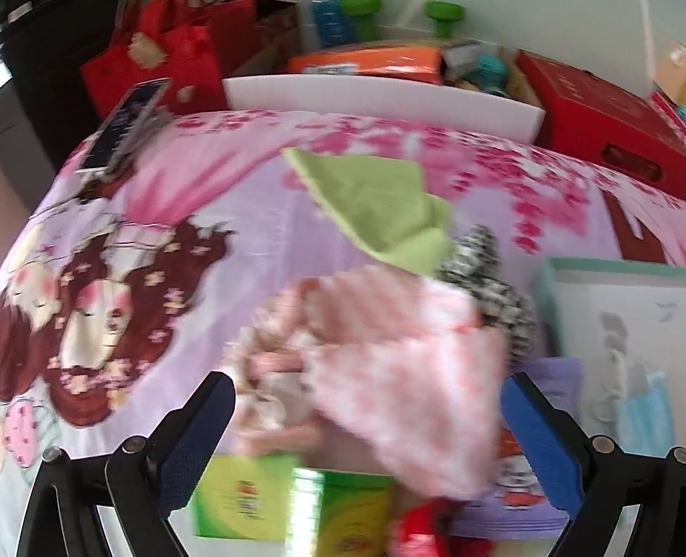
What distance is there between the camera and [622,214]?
25.9 centimetres

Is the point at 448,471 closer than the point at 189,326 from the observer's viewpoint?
Yes

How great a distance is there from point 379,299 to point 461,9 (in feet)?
1.844

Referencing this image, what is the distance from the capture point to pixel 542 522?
97 millimetres

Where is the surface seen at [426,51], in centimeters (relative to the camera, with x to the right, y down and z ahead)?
(9.0, -26.0, 30.5)

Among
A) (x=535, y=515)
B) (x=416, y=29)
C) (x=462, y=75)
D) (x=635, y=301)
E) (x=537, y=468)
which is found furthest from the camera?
(x=416, y=29)

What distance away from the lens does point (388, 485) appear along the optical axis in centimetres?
13.7

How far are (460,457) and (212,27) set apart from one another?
0.498 m

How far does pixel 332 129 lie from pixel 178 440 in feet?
1.088

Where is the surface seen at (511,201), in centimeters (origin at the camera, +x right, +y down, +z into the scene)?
(15.3, -7.1, 26.7)

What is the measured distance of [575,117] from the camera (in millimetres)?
337

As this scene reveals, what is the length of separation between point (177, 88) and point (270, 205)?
0.320m

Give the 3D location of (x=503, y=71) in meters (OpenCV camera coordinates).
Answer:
(0.273, -0.365, 0.443)

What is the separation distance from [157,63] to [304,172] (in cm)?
35.1

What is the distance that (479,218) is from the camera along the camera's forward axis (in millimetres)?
256

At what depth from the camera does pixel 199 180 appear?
0.294 meters

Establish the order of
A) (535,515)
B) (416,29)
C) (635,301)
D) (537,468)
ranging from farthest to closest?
(416,29), (635,301), (535,515), (537,468)

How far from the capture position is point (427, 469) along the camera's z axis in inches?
5.06

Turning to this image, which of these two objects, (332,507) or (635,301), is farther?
(635,301)

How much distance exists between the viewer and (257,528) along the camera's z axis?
0.408ft

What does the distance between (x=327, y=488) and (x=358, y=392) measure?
0.161 ft

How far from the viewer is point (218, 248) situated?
24.5cm

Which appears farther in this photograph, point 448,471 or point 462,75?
point 462,75
